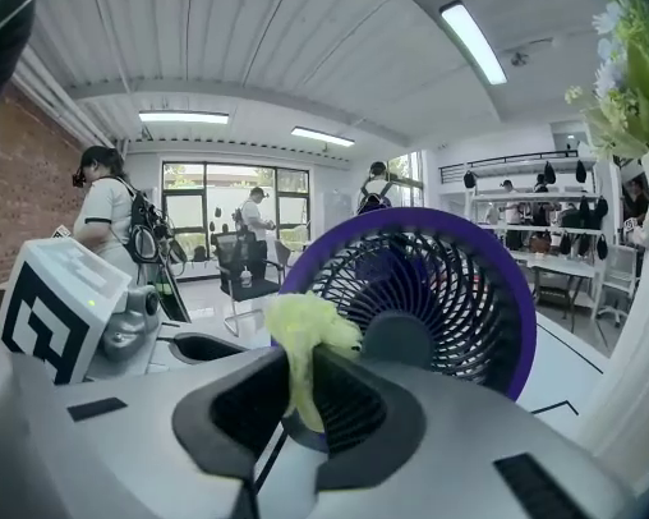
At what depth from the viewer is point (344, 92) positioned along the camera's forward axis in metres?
2.159

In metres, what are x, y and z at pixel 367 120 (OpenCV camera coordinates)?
(0.812, -2.438, 2.949)

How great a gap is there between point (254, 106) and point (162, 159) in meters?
2.260

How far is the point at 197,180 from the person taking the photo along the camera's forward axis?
3.391 meters

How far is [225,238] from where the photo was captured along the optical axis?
1870mm

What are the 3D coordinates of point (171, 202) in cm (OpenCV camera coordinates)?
(-315.5, -117.2, 318.6)

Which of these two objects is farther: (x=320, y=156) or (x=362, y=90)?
(x=320, y=156)

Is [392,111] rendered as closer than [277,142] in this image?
Yes

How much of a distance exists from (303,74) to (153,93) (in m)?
1.842

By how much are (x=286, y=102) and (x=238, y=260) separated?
2.236 meters

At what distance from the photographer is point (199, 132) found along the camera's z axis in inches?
106.97

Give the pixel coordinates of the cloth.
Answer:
[303, 321]

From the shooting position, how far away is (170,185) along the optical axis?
310.3 centimetres

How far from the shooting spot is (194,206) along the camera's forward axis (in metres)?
3.467

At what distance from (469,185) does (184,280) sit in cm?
527.8

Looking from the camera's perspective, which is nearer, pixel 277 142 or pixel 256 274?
pixel 256 274

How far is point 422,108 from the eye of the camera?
2414 millimetres

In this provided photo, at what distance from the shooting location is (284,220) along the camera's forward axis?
14.693 feet
